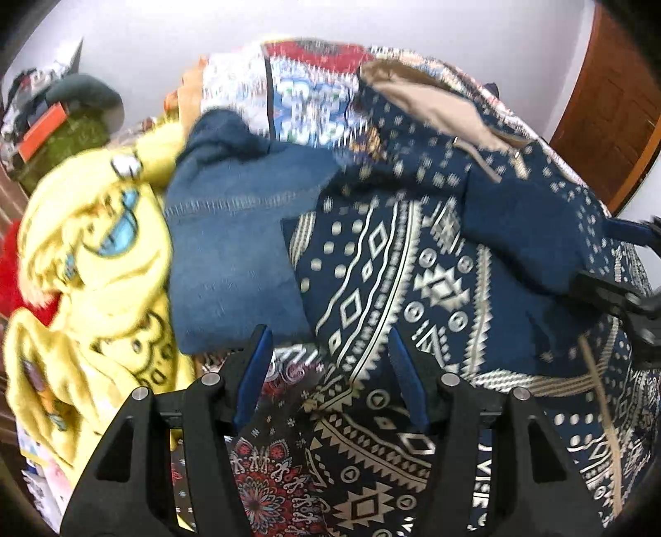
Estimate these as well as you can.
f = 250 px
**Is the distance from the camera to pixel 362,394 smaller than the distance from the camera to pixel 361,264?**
Yes

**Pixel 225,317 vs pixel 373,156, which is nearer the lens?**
Pixel 225,317

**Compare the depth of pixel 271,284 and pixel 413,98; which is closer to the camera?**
Pixel 271,284

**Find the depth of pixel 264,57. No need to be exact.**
31 centimetres

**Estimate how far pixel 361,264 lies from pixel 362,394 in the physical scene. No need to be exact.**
9 centimetres

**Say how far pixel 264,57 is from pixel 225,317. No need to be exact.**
41 centimetres

